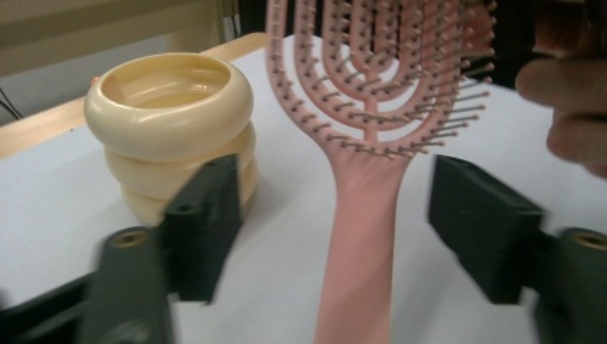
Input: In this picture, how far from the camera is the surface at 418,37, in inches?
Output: 4.3
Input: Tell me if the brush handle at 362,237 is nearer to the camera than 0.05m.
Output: nope
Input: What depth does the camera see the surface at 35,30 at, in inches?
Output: 44.9
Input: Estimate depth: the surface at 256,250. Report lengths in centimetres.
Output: 21.8
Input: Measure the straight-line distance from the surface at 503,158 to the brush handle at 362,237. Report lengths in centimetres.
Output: 26.6
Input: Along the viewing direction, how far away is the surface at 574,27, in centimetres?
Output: 12.1
